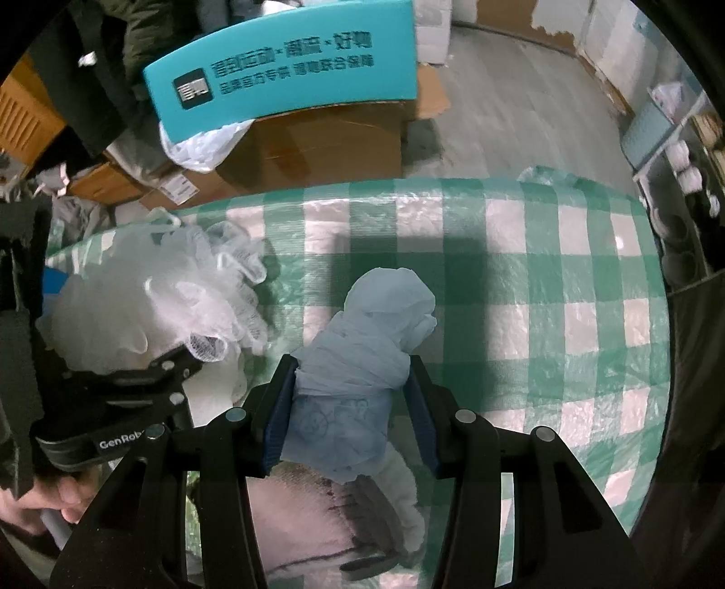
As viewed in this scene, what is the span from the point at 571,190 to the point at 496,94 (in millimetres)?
783

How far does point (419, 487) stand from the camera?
5.91 inches

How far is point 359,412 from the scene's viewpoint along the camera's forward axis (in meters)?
0.099

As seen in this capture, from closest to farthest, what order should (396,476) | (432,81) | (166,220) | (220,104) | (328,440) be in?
1. (328,440)
2. (396,476)
3. (166,220)
4. (220,104)
5. (432,81)

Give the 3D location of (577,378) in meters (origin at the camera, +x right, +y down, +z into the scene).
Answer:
(0.157, 0.059, 0.139)

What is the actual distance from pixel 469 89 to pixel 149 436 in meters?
0.989

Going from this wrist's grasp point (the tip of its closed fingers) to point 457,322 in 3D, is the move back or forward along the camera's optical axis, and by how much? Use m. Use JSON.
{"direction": "forward", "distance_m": 0.036}

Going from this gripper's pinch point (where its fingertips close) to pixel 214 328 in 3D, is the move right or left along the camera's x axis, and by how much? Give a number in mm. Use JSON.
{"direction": "left", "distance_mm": 77}

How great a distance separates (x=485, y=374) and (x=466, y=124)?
71.4cm

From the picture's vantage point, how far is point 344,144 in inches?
15.06

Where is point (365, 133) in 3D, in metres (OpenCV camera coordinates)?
(0.021, -0.235, 0.363)

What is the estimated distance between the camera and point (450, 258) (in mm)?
168

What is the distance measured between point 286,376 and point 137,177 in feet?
2.550

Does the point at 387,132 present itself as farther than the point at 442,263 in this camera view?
Yes

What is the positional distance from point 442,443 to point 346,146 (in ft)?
1.373

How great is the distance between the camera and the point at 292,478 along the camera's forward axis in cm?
11.9

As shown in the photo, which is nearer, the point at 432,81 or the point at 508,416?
the point at 508,416

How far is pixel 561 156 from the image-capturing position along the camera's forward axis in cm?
55.0

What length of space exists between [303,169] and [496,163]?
0.474 metres

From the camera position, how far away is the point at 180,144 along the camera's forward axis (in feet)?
1.006

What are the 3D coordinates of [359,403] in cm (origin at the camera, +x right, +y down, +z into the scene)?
(0.3, 4.2, 10.0)

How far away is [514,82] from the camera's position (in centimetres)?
63.3

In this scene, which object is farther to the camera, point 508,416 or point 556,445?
point 508,416

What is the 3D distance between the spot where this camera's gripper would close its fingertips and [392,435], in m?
0.068

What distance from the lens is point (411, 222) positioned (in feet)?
0.558

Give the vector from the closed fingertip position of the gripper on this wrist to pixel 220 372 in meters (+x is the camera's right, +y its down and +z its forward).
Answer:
(-0.077, 0.010, 0.016)

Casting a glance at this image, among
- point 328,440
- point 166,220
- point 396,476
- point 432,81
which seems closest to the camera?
point 328,440
